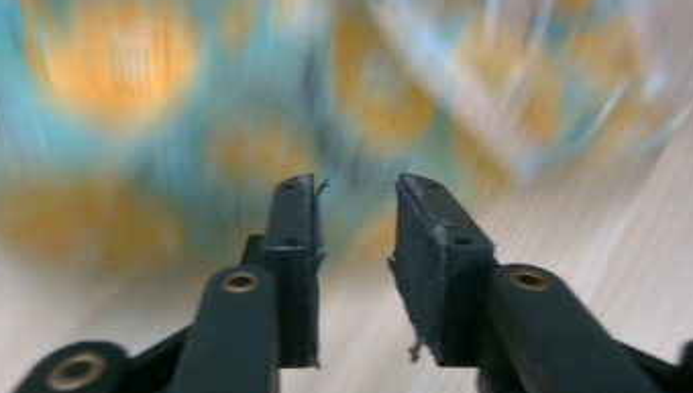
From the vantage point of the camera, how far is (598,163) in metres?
0.21

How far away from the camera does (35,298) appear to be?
154 mm

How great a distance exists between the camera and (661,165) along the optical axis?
8.23 inches

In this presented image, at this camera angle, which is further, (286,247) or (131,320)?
(131,320)

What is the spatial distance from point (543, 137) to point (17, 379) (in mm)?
229

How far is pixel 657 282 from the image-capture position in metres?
0.18

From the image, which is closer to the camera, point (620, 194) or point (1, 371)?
point (1, 371)

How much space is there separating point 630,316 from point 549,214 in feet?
0.15

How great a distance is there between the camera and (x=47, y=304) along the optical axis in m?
0.15

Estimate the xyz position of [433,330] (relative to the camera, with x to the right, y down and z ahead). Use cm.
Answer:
(1.6, 2.5, 8.3)

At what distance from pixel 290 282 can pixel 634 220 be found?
17.7 cm

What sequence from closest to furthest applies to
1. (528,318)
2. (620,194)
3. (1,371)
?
(528,318), (1,371), (620,194)

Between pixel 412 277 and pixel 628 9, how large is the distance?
25.8 centimetres

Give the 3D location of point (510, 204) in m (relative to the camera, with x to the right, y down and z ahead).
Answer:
(0.069, 0.003, 0.192)

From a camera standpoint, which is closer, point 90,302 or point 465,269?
point 465,269

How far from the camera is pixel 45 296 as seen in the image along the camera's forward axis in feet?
0.51

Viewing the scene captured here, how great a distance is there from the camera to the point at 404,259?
9.9 centimetres

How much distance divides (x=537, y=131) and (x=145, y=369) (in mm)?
197

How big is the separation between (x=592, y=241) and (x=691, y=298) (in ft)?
0.13

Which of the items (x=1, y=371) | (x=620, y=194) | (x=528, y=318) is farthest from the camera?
(x=620, y=194)

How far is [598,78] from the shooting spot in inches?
9.11

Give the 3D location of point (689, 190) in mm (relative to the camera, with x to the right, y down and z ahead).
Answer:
(153, -3, 205)

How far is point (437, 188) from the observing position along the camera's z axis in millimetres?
101
